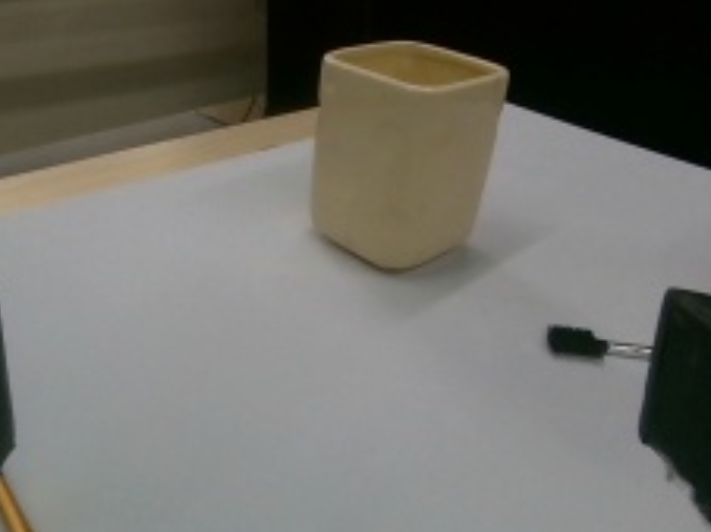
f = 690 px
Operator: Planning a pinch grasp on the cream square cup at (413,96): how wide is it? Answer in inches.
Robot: Around 4.0 inches, I'd say.
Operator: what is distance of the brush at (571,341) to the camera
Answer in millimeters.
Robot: Approximately 342 millimeters.
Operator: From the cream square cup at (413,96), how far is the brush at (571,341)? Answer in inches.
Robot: About 5.7 inches, straight-line.
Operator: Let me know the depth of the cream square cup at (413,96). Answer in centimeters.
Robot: Depth: 33.7 centimeters.
